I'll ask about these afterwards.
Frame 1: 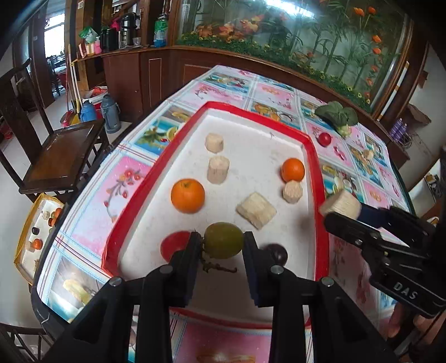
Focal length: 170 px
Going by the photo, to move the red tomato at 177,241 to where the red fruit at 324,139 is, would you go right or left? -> right
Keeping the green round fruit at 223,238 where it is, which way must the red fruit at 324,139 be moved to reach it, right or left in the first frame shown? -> left
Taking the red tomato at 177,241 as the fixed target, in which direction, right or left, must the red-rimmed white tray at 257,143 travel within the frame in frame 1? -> left
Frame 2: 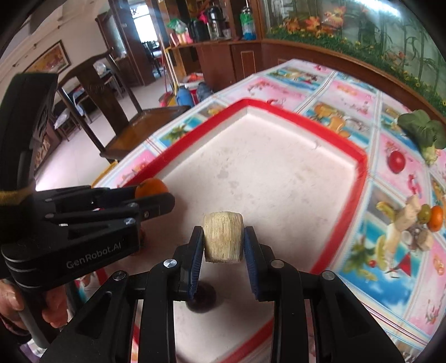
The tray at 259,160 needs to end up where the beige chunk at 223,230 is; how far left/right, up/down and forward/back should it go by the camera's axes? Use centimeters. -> 4.3 to the left, 5.8 down, 9.0 back
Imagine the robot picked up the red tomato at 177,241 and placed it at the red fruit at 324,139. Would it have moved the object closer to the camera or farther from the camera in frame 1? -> farther
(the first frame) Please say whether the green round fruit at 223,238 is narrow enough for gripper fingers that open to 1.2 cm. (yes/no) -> No.
